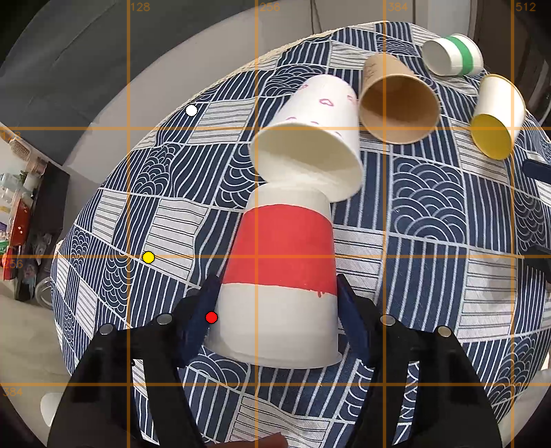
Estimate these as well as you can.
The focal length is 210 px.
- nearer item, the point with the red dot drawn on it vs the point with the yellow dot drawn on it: point with the red dot drawn on it
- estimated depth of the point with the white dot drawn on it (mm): 250
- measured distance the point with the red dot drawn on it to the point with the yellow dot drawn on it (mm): 143
